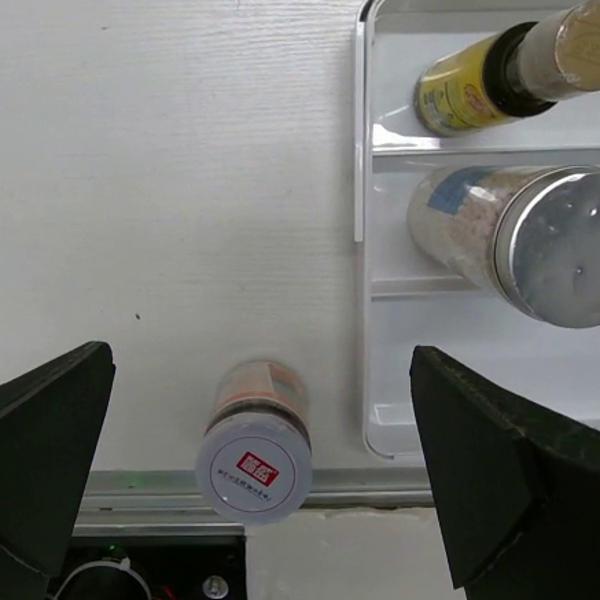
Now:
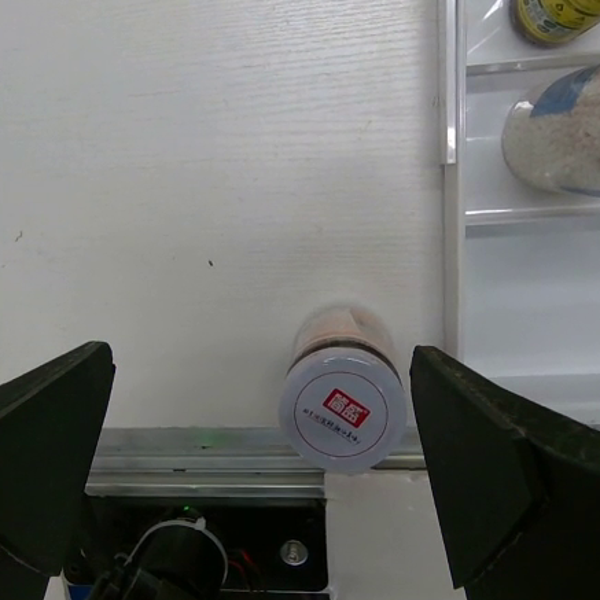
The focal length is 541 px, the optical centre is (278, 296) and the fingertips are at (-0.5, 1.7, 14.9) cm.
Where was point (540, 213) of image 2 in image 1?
[436, 284]
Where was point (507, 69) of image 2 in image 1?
[411, 154]
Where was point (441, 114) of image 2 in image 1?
[351, 193]
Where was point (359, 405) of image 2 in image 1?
[269, 466]
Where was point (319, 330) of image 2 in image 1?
[238, 388]
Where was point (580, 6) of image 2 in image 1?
[465, 119]
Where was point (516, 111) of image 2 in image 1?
[420, 191]
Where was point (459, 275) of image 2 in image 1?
[362, 341]
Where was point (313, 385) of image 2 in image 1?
[228, 448]
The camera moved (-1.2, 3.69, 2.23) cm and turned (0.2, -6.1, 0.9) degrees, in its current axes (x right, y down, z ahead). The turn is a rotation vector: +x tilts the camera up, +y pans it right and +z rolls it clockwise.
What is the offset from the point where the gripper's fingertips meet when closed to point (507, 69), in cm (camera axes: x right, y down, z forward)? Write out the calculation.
Same point in image 1: (411, 154)
Lens distortion: small
Corrected for the turn = (411, 154) rotated by (-0.2, 6.1, -0.9) degrees = (471, 149)
Parallax in y = 149 − 69 = 80 px
Pixels from centre = 149 − 296 = -147 px
Depth = (focal length × move down − pixels from centre × move ahead) / parallax = (541 × 3.69 − (-147) × 2.23) / 80 = (1996.29 − (-327.81)) / 80 = 2324.1 / 80 = 29.1 cm
Right of the camera ≈ 12.5 cm
Down from the camera ≈ -12.4 cm
Offset = (right, down, depth) − fingertips = (12.5, -12.4, 29.1) − (-0.5, 1.7, 14.9) = (13.0, -14.1, 14.2) cm
Between the fingers? no
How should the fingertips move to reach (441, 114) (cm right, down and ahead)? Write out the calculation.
Same point in image 1: (351, 193)
Lens distortion: small
Corrected for the turn = (351, 193) rotated by (-0.2, 6.1, -0.9) degrees = (409, 191)
Parallax in y = 191 − 114 = 77 px
Pixels from centre = 191 − 296 = -105 px
Depth = (focal length × move down − pixels from centre × move ahead) / parallax = (541 × 3.69 − (-105) × 2.23) / 77 = (1996.29 − (-234.15)) / 77 = 2230.44 / 77 = 29.0 cm
Right of the camera = (x − centre x) × depth / focal length = (441 − 278) × 29.0 / 541 = 8.7 cm
Down from the camera = (y − centre y) × depth / focal length = (114 − 296) × 29.0 / 541 = -9.8 cm
Offset = (right, down, depth) − fingertips = (8.7, -9.8, 29.0) − (-0.5, 1.7, 14.9) = (9.2, -11.5, 14.1) cm
Between the fingers? no
